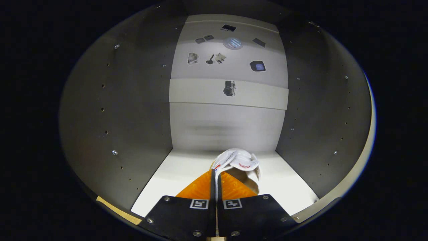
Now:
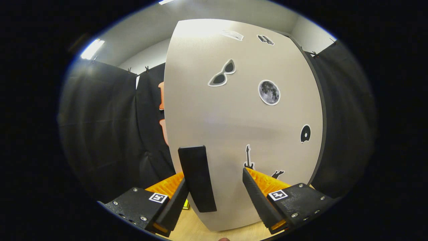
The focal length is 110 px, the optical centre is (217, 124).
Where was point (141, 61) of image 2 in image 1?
out of view
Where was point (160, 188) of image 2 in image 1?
moved
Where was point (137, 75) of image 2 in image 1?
out of view
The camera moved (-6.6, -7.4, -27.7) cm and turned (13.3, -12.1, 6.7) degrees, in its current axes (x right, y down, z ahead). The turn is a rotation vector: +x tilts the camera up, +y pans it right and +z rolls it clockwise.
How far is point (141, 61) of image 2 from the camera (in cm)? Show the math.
In image 1: out of view, so can't triangulate
Depth ≈ 93.5 cm
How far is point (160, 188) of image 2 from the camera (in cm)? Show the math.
In image 1: it moved, so can't triangulate
Depth ≈ 8.4 cm
